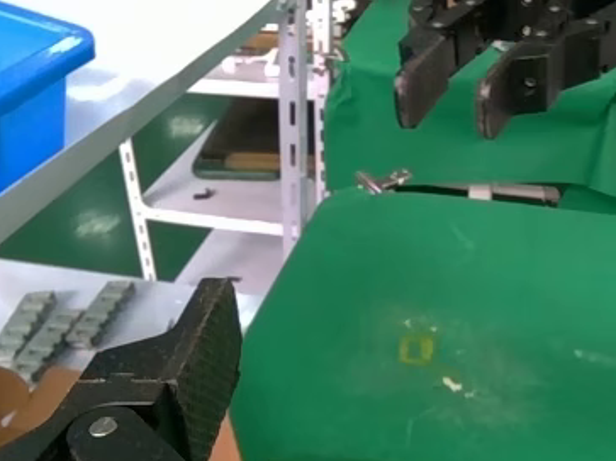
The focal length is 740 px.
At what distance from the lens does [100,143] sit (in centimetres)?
45.0

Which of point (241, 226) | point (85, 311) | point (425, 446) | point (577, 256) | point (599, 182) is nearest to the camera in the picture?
point (425, 446)

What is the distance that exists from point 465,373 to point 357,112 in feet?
2.777

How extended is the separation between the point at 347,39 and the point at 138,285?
28.09 inches

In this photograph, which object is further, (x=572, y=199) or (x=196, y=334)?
(x=572, y=199)

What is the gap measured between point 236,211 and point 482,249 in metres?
0.992

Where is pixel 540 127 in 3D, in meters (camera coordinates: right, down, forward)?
(0.440, -0.195, 1.352)

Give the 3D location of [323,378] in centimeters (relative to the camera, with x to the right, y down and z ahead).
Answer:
(1.5, 13.1, 65.5)

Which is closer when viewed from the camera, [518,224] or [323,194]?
[518,224]

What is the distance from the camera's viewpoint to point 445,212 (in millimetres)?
887

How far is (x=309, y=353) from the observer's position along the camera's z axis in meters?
0.685

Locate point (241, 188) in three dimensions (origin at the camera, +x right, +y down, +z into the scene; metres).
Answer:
(-0.150, -0.099, 1.819)

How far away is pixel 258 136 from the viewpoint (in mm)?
1999

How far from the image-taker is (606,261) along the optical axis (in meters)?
0.784

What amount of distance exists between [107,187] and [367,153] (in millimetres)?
1398

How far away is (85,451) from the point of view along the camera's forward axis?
0.104 meters

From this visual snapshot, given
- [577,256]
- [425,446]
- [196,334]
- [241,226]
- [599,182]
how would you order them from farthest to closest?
[241,226] → [599,182] → [577,256] → [425,446] → [196,334]

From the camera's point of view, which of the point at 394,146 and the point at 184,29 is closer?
the point at 184,29

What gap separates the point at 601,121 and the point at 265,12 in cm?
86.6

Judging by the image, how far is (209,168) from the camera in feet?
6.152

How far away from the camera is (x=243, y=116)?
2114 millimetres

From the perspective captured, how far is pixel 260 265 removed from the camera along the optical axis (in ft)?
6.093

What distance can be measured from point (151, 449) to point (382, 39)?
56.11 inches
